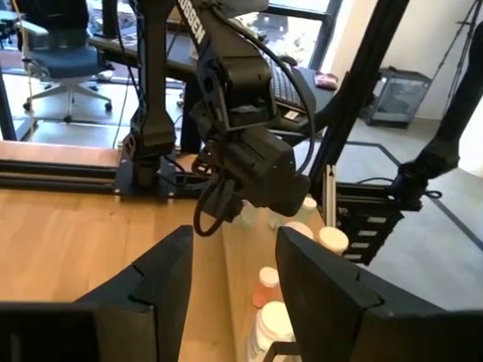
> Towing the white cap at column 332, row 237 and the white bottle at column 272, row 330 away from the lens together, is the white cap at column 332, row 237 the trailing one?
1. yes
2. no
2
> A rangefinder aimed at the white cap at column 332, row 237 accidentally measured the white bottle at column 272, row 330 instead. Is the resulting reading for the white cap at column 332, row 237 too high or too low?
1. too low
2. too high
1
